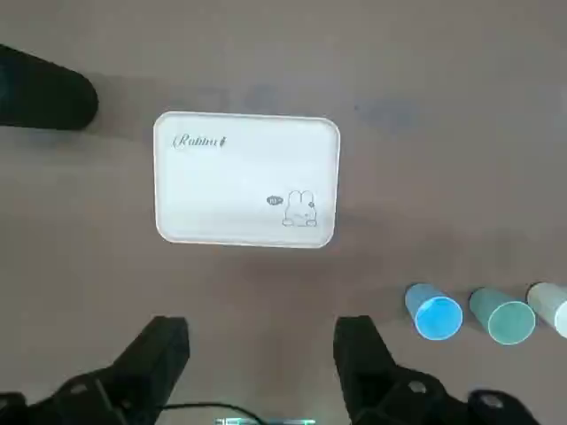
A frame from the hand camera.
> Give a pixel on the tray, and its distance along the optical axis in cm. Don't guess: give "null" if it isn't shown.
(247, 177), 58.5 cm
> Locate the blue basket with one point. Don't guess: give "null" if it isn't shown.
null
